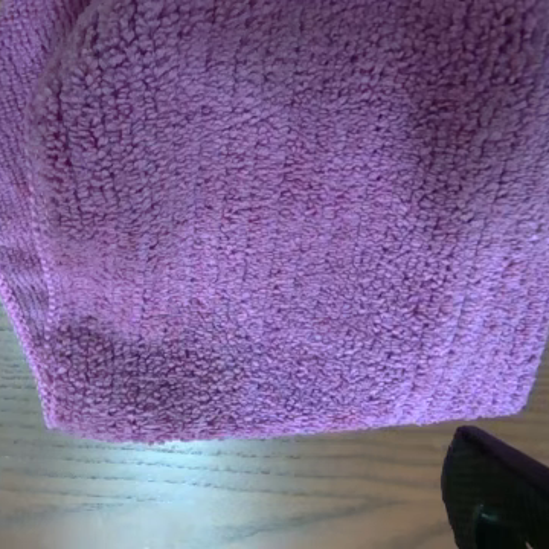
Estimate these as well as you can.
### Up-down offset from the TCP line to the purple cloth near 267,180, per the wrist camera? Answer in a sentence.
On the wrist cam picture, the purple cloth near 267,180 is away from where the fingers aim, vertically, by 3.9cm up.

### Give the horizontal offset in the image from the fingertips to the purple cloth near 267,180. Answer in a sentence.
Measured sideways from the fingers, the position of the purple cloth near 267,180 is 1.4cm to the right.

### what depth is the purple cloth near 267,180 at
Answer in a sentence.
The photo places the purple cloth near 267,180 at a depth of 12.4cm.

